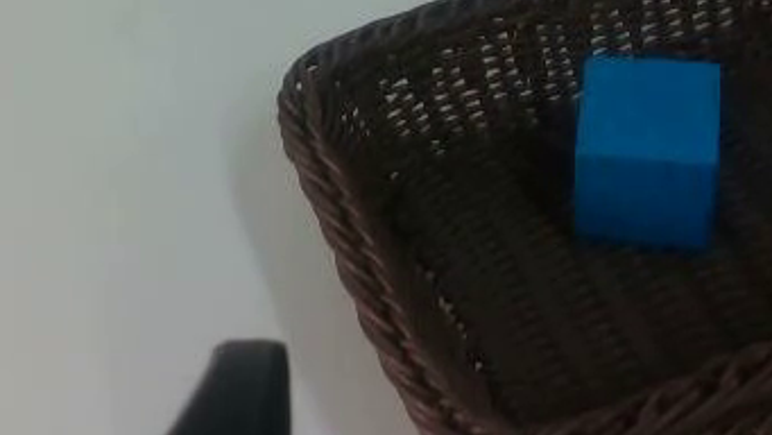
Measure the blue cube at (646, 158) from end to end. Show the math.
True size ≈ 6.8 cm
Edges: (640, 242), (654, 59)
Size in pixels = sqrt((654 - 640)^2 + (242 - 59)^2) = 184 px
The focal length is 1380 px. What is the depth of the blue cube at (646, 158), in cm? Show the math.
Depth = focal length * true size / size in pixels = 1380 * 6.8 / 184 = 51.0 cm
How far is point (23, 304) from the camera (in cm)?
55.5
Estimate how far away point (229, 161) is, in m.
0.592
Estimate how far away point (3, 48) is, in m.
0.648
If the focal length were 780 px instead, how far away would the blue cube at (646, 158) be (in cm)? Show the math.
Depth = focal length * true size / size in pixels = 780 * 6.8 / 184 = 28.8 cm
